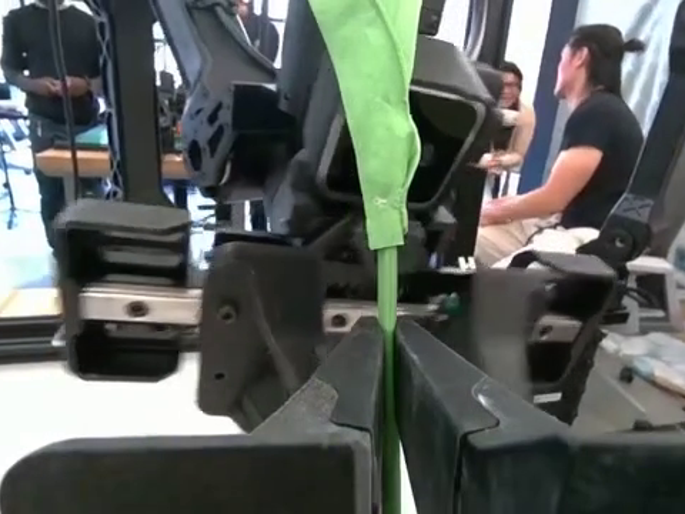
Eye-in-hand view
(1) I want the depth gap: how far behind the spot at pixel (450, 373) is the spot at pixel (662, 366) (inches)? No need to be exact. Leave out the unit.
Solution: 76
